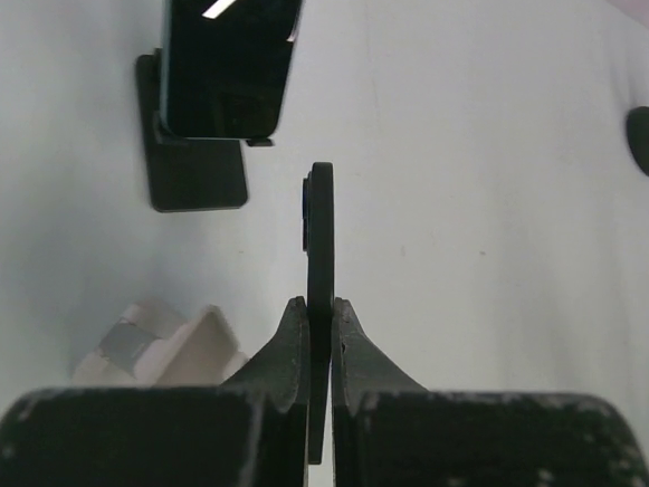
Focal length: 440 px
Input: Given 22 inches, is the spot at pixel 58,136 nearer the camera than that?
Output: Yep
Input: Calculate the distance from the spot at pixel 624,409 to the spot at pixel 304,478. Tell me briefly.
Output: Around 23.9 inches, point to point.
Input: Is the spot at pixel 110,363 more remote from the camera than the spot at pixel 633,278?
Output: Nope
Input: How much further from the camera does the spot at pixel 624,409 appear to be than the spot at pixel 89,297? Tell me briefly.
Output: About 9.7 inches.
